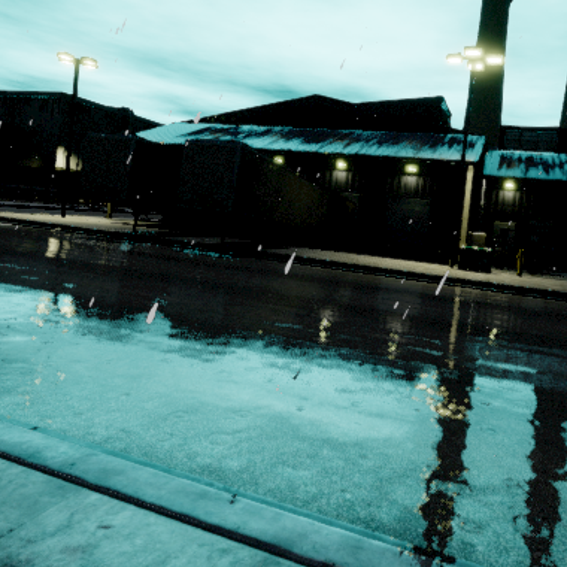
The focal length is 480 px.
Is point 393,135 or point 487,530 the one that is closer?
point 487,530

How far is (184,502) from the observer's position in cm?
308

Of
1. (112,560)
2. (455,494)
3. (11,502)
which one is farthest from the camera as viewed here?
(455,494)

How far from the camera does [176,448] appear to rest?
4.32 m

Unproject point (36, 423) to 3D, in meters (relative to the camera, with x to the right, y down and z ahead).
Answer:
(-2.08, 1.16, 4.67)

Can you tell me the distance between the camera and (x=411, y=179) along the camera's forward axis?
30.6m

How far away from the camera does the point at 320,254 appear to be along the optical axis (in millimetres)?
21972

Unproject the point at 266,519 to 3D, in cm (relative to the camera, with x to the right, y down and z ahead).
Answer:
(-7, 131, 293)

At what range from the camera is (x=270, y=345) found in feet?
24.7

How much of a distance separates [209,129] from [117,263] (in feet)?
75.0

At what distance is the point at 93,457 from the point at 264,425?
5.47ft

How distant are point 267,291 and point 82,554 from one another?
31.9ft

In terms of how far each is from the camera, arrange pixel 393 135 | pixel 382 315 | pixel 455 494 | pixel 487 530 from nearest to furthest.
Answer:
pixel 487 530 → pixel 455 494 → pixel 382 315 → pixel 393 135

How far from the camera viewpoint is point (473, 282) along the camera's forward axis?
1664 centimetres

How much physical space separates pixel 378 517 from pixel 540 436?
2.41 m

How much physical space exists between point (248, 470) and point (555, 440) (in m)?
3.12

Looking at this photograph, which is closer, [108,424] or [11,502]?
[11,502]

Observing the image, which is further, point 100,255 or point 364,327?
point 100,255

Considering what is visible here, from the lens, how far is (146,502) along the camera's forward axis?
307cm

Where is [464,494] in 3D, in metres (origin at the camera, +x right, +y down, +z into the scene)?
(1.43, 1.62, 3.77)

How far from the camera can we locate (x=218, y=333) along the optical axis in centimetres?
801

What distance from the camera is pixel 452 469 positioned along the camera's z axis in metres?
4.13

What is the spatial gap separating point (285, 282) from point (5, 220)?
767 inches
